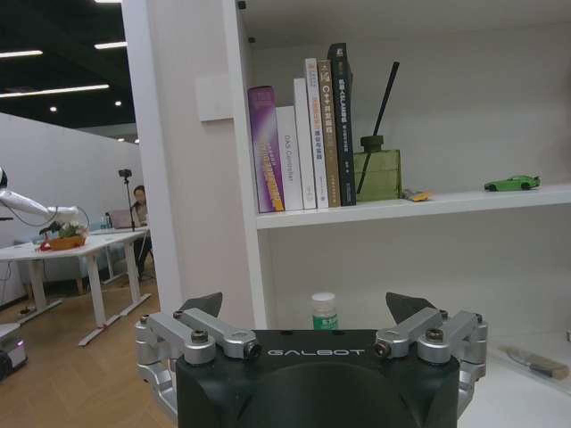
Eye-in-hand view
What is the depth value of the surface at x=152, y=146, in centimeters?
75.6 cm.
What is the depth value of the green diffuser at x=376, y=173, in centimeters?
63.2 cm.
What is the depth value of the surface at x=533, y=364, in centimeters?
65.2 cm.
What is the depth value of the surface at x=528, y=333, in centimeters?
79.3 cm.
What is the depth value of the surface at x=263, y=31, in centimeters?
64.4 cm.
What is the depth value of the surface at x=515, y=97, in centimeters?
73.5 cm.
